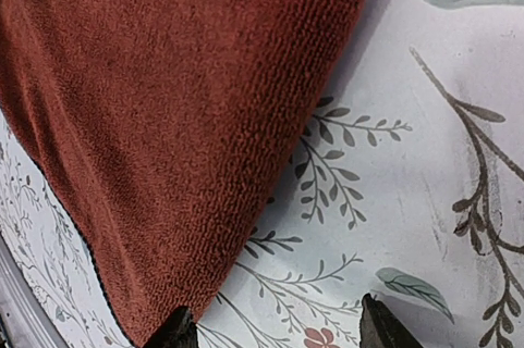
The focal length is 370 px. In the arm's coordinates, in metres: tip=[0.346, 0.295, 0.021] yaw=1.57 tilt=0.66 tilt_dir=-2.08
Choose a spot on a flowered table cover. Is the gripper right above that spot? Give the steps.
Flowered table cover: at (450, 186)
Spot straight below the gripper: (306, 297)
Error right in the image ≈ 0.039 m
Error up in the image ≈ 0.040 m
Image right, in the arm's axes = (cos(yaw), sin(yaw)) = (cos(1.57), sin(1.57)) = (0.001, 1.000)
Image up, in the arm's axes = (-sin(yaw), cos(yaw)) = (-1.000, 0.001)
Move = error right · image right + error up · image up = 0.039 · (0.001, 1.000) + 0.040 · (-1.000, 0.001) = (-0.040, 0.039) m
Target = tip + move = (0.346, 0.295) + (-0.040, 0.039) = (0.306, 0.334) m
Distance to move = √((-0.040)² + 0.039²) = 0.056 m
Lined up (within 0.02 m)? 0.056 ≥ 0.02, so no
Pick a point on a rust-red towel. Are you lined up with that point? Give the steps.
Rust-red towel: at (157, 37)
Spot straight below the gripper: (306, 297)
Error right in the image ≈ -0.046 m
Error up in the image ≈ 0.080 m
Image right, in the arm's axes = (cos(yaw), sin(yaw)) = (cos(1.57), sin(1.57)) = (0.001, 1.000)
Image up, in the arm's axes = (-sin(yaw), cos(yaw)) = (-1.000, 0.001)
Move = error right · image right + error up · image up = -0.046 · (0.001, 1.000) + 0.080 · (-1.000, 0.001) = (-0.080, -0.046) m
Target = tip + move = (0.346, 0.295) + (-0.080, -0.046) = (0.266, 0.249) m
Distance to move = √((-0.080)² + (-0.046)²) = 0.092 m
Lined up (within 0.02 m)? 0.092 ≥ 0.02, so no
